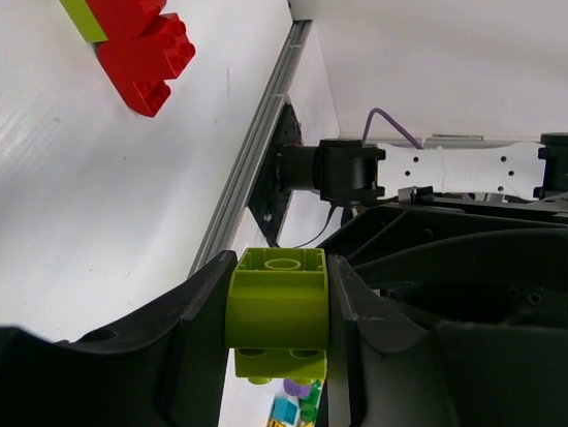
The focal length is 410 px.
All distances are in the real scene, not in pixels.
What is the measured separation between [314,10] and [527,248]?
648mm

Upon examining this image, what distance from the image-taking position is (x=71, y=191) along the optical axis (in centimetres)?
27.2

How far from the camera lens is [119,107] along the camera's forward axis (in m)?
0.307

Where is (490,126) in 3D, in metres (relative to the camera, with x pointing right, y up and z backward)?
(0.406, 0.171, -0.787)

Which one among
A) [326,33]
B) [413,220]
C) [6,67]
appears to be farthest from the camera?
[326,33]

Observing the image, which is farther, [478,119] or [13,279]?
[478,119]

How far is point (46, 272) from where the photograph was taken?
25.8cm

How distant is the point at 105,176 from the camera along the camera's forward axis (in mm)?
299

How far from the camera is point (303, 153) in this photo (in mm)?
549

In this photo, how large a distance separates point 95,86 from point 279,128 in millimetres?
309

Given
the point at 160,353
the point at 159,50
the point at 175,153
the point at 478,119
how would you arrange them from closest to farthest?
the point at 160,353, the point at 159,50, the point at 175,153, the point at 478,119

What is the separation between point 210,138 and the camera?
16.90 inches

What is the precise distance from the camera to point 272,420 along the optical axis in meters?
0.638

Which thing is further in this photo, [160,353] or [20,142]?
[20,142]

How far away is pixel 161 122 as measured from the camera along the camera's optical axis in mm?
354

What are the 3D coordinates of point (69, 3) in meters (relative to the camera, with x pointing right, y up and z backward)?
(-0.135, 0.132, -0.256)

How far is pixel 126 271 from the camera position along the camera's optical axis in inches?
12.79

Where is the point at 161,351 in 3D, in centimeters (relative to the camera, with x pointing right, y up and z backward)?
(-2.1, -2.4, -7.0)

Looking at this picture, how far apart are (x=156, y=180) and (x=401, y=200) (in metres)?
0.223

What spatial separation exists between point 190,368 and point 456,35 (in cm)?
71.4

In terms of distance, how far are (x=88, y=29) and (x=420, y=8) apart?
538 millimetres

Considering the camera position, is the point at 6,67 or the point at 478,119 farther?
the point at 478,119

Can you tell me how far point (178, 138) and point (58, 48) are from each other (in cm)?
13.3
